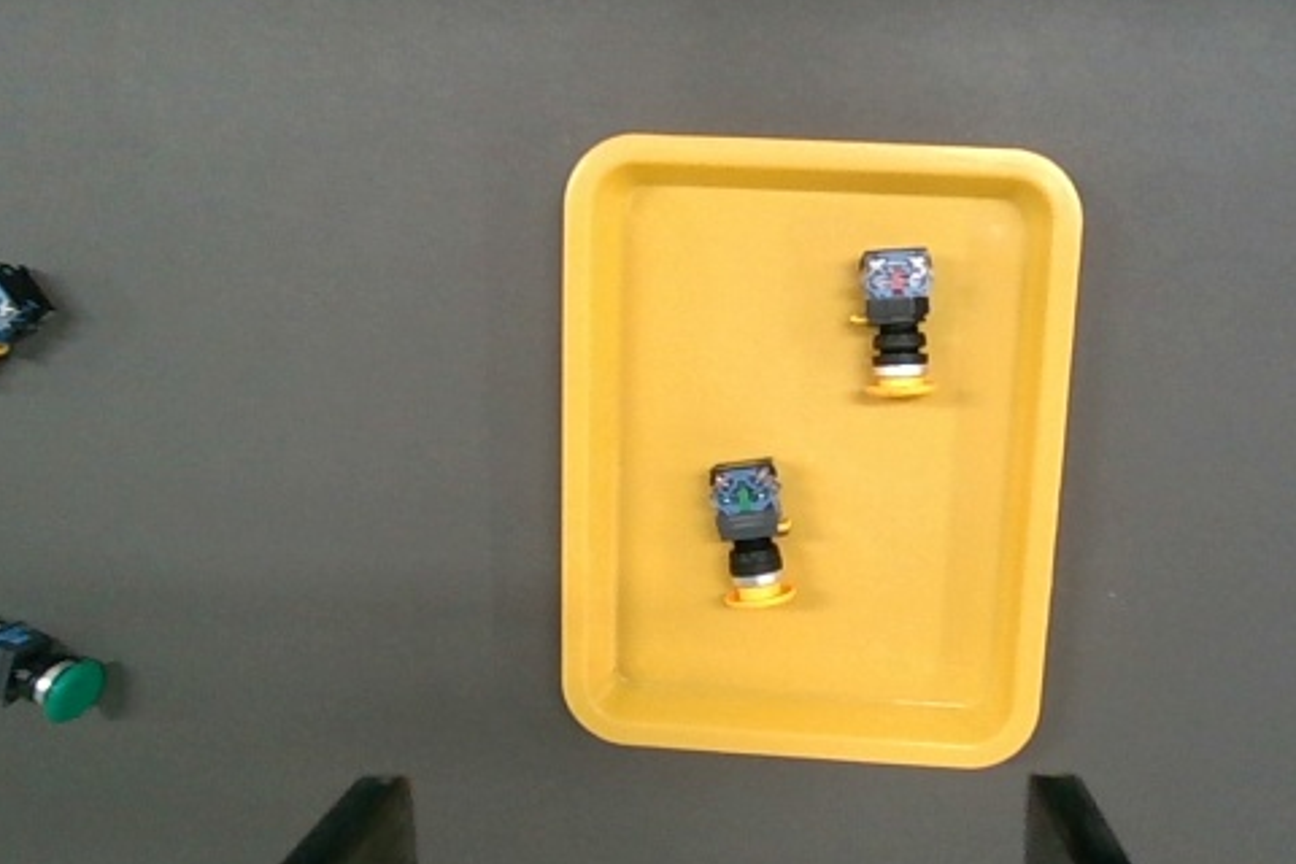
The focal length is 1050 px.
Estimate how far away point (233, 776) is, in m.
0.650
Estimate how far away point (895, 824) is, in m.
0.621
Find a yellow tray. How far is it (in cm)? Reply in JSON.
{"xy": [606, 441], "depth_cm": 58.2}
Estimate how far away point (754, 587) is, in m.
0.566
